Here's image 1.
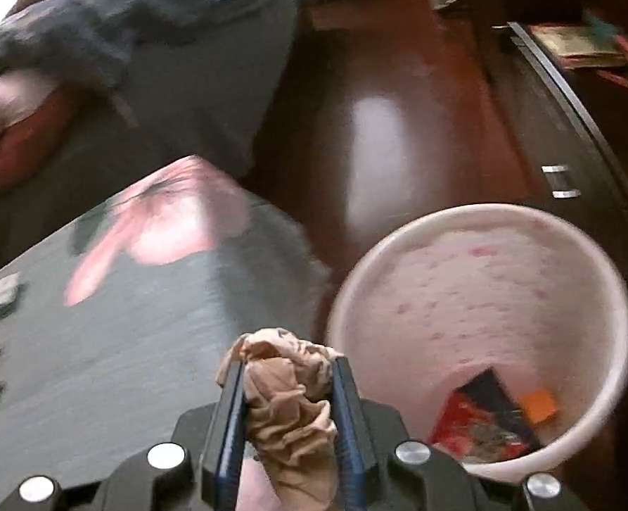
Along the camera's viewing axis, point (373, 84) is 150.6 cm out.
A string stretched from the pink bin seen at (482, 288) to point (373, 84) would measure 128.5 cm.
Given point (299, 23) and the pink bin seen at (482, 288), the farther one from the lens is point (299, 23).
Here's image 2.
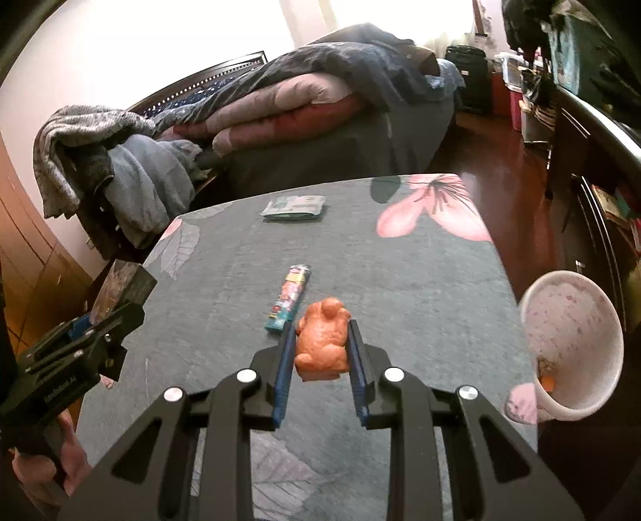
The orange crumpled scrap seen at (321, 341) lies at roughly 10.2 cm from the camera.
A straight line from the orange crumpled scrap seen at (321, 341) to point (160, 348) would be 25.8 cm long.
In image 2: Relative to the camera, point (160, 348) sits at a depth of 24.8 cm.
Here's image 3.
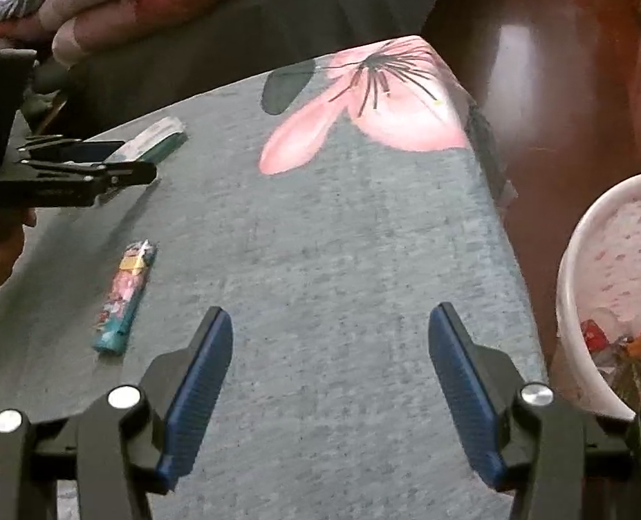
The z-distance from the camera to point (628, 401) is 36.0 cm.
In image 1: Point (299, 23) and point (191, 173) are 169.9 cm apart.
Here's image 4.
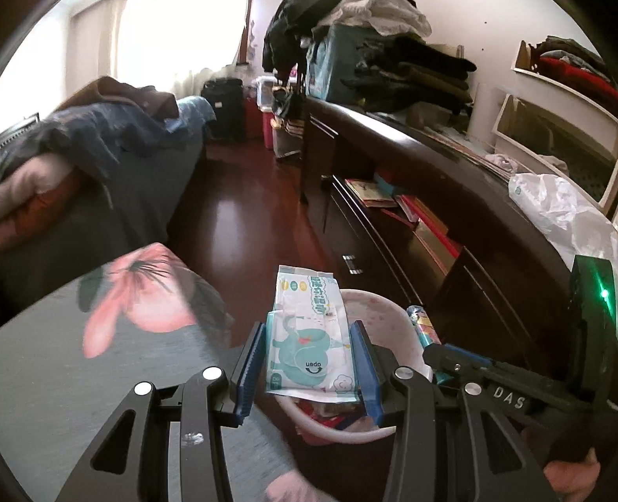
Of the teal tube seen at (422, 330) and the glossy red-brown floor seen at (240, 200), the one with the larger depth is the glossy red-brown floor.
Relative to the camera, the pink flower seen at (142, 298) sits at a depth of 21.4 cm.
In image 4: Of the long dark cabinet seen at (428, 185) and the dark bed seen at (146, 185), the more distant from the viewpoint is the dark bed.
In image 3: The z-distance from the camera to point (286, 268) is 22.7 cm.
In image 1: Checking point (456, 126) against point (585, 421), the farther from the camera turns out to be point (456, 126).
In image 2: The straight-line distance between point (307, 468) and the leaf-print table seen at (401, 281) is 18.4 cm.
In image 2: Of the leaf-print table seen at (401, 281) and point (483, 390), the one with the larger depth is the leaf-print table seen at (401, 281).
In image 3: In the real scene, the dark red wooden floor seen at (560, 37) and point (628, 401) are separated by 119.0 cm, point to point.
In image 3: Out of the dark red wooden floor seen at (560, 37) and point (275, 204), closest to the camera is point (275, 204).
